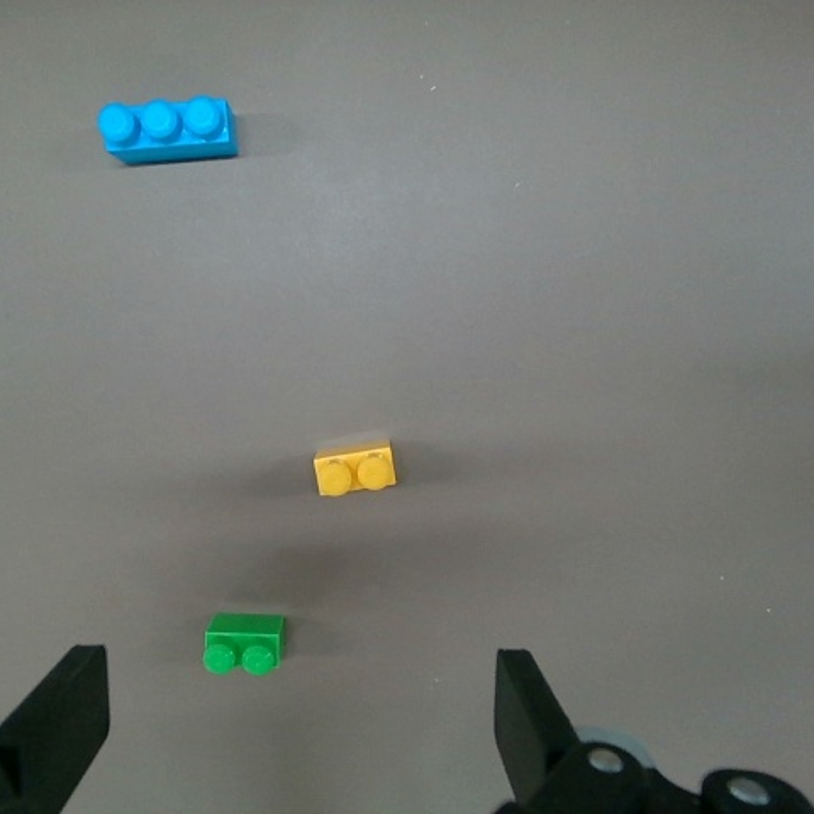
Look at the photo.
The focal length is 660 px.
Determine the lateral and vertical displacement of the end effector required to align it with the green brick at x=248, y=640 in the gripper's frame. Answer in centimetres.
To center the green brick at x=248, y=640 on the tool axis, the gripper moves 7.2 cm to the left and 15.9 cm down.
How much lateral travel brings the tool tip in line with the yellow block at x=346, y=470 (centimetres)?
The left/right gap between the gripper fingers and the yellow block at x=346, y=470 measures 1.0 cm to the right.
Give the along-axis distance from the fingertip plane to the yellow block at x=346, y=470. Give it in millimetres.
The along-axis distance from the fingertips to the yellow block at x=346, y=470 works out to 350 mm.
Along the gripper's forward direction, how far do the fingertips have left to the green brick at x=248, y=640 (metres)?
The gripper's remaining advance to be level with the green brick at x=248, y=640 is 0.370 m.
